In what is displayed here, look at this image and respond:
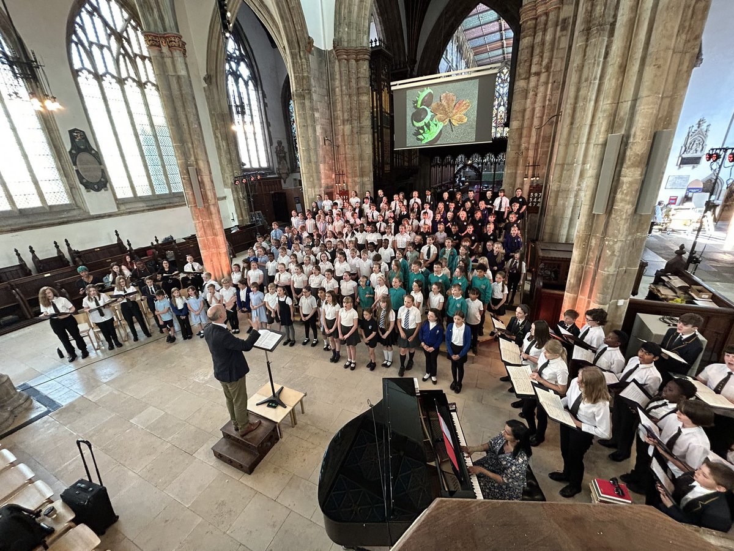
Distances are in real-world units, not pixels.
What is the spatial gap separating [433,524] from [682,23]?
21.0ft

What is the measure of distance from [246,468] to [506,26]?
110ft

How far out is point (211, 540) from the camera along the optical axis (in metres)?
3.64

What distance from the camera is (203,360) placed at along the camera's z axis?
23.0 feet

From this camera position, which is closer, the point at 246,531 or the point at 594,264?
the point at 246,531

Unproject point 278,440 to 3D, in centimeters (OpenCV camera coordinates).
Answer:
(-133, 247, 480)

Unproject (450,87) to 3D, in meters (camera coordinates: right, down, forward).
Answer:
(3.24, -7.28, 12.45)

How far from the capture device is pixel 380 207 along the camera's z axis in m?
12.3

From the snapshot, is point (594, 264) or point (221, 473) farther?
point (594, 264)

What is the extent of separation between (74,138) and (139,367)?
12.4 m

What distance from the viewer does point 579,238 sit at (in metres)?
5.43

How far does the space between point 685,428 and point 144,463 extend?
6560mm

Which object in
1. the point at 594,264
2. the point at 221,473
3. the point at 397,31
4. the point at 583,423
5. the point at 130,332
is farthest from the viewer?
the point at 397,31

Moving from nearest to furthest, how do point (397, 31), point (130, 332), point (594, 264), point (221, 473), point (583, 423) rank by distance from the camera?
point (583, 423), point (221, 473), point (594, 264), point (130, 332), point (397, 31)

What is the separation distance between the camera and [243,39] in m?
20.8

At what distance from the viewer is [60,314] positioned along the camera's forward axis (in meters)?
6.84

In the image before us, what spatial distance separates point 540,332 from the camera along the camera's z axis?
4488mm

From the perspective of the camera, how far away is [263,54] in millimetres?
22438

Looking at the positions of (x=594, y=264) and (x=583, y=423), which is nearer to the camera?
(x=583, y=423)

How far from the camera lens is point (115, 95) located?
49.2 feet

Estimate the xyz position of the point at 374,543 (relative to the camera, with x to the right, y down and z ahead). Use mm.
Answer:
(68, 2363, 2832)

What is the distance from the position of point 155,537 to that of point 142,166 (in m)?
17.4

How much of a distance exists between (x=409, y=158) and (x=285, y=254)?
15076 millimetres
